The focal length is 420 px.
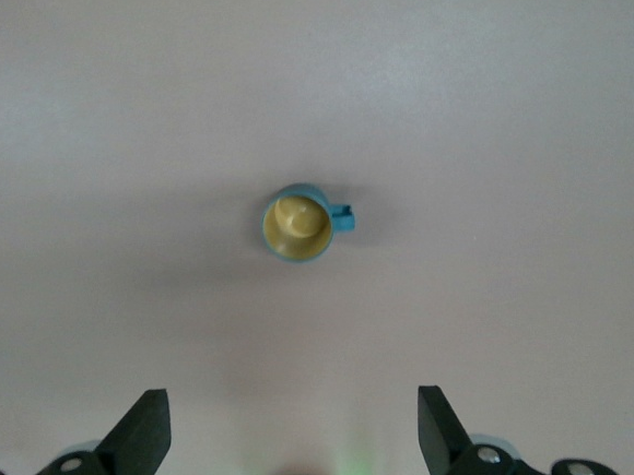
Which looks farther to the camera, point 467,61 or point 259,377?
point 259,377

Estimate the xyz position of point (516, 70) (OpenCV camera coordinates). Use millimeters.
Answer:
(244, -205, 512)

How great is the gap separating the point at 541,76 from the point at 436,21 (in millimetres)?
146

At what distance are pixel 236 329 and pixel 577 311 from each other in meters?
0.490

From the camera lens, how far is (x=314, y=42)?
513mm

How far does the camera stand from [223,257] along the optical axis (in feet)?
1.941

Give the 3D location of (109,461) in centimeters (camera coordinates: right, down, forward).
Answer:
(-5.6, 6.1, 11.3)

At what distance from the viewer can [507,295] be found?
58.9 cm

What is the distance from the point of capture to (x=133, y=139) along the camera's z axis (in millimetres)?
553

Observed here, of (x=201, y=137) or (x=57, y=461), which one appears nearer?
(x=57, y=461)

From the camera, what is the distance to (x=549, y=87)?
20.29 inches

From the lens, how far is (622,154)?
0.532 meters

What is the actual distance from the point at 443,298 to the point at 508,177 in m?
0.186

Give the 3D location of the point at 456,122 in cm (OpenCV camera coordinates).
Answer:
(17.6, -14.5, 53.1)

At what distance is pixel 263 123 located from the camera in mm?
541

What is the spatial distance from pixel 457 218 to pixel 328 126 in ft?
0.690

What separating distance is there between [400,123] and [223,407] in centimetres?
49.6

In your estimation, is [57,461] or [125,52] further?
[125,52]

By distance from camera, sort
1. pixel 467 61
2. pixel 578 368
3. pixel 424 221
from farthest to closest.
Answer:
pixel 578 368
pixel 424 221
pixel 467 61

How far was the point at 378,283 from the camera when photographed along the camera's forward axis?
593 millimetres

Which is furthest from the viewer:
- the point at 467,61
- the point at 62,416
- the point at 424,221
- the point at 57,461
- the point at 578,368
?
the point at 62,416

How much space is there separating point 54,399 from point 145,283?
0.262m

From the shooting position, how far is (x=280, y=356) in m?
0.629
